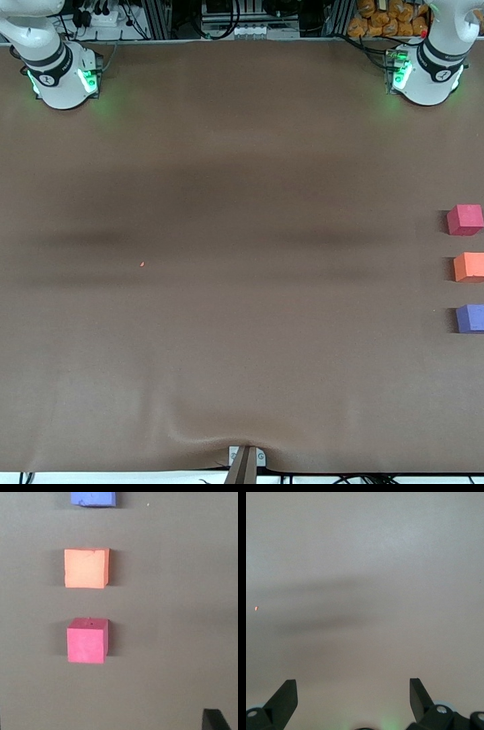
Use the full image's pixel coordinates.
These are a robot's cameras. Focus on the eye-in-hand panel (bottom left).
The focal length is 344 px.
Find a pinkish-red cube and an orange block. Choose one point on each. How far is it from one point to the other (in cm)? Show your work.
Pinkish-red cube: at (87, 641), depth ≈ 55.7 cm
Orange block: at (86, 568), depth ≈ 52.9 cm
Gap across the image ≈ 11.5 cm
Depth gap = 55.7 - 52.9 = 2.8 cm
Distance = √(gap across the image² + depth gap²) = √(11.5² + 2.8²) = 11.8 cm
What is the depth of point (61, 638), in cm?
61.9
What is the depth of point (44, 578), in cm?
59.8
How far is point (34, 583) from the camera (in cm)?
60.1
